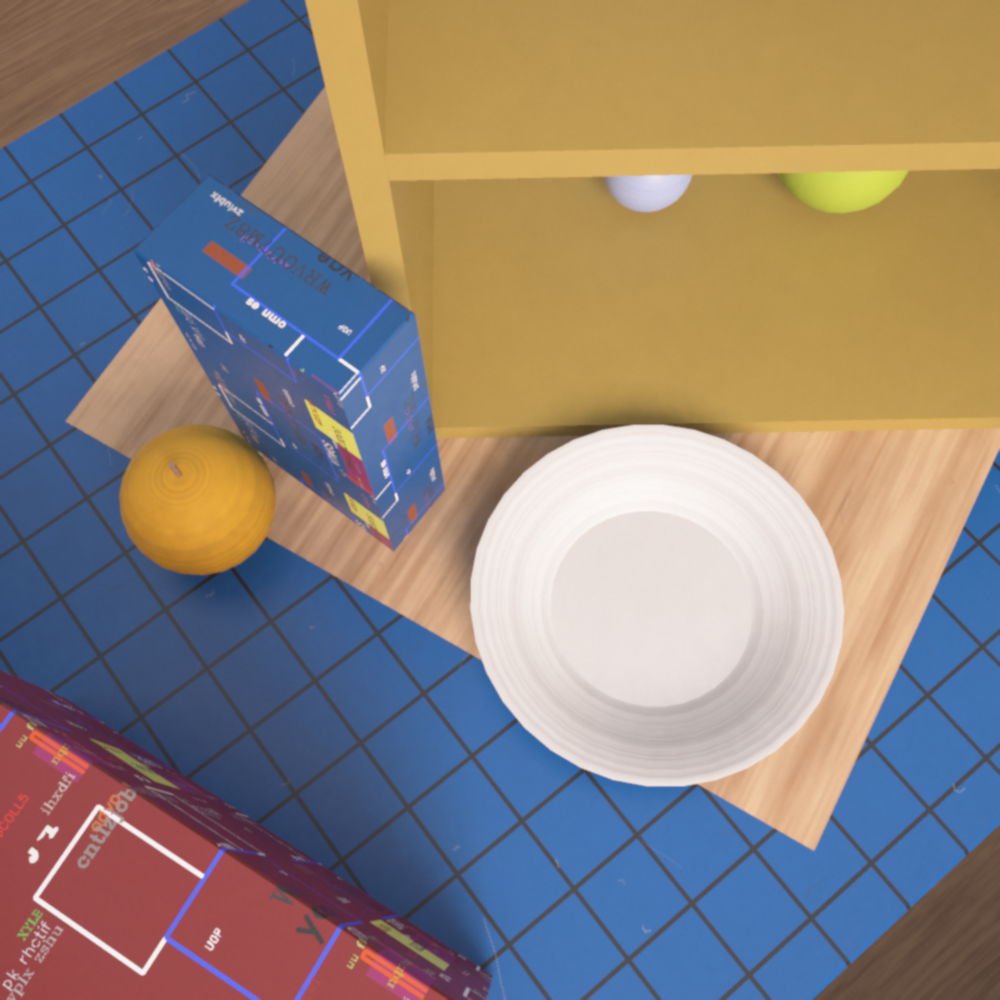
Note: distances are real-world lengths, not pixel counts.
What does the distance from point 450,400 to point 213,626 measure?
0.144 m

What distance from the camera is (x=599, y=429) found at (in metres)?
0.492

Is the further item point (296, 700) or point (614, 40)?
point (296, 700)

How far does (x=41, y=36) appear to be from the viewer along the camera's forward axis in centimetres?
160.2

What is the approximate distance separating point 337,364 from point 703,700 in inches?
8.57

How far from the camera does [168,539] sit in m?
0.432

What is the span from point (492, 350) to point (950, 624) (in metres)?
0.234

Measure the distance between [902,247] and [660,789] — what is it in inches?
10.96

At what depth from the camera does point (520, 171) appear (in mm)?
316

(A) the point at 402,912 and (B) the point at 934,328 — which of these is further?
(B) the point at 934,328

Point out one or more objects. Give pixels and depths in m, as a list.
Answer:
- box (302, 357): 0.336 m

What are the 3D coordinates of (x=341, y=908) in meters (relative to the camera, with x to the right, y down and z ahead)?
(-0.047, 0.121, 0.323)

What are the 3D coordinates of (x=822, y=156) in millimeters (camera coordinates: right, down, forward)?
(92, -98, 311)

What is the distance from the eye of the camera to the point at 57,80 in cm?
157.4

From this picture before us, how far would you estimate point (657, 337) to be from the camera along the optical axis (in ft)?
1.646

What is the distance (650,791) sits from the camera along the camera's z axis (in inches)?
17.52

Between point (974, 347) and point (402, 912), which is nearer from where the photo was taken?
point (402, 912)

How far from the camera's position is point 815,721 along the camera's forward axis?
45.3 cm
